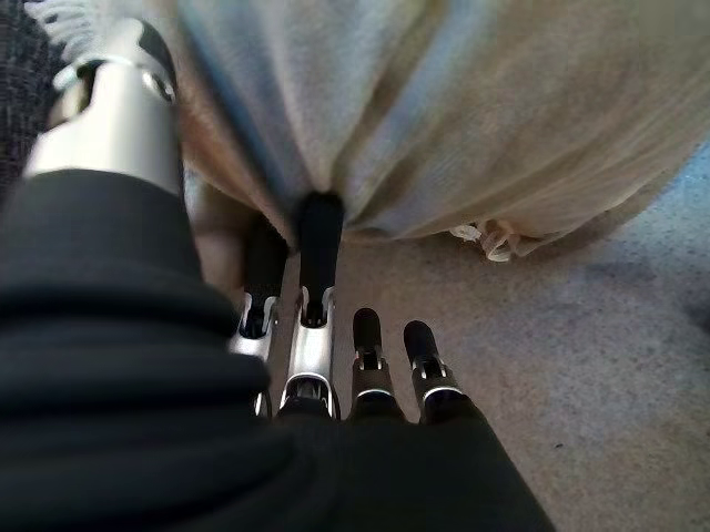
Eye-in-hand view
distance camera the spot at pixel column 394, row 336 36.5 centimetres.
